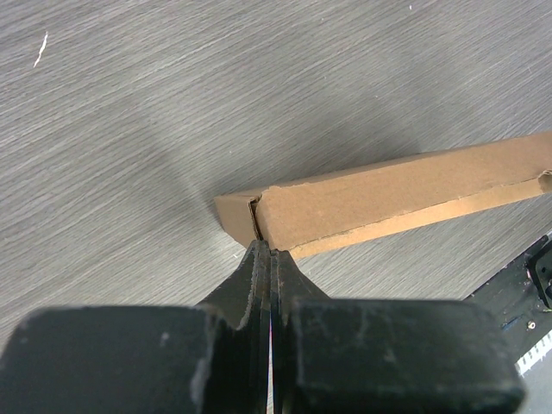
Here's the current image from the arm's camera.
Query: After a vertical cut through the gripper's center, which piece, left or right, should I keep to get rid of the small white scrap located at <45, 40>?
Result: right
Query: If the gripper must move away from the small white scrap located at <45, 40>, should it shift right or left in this view?
Result: right
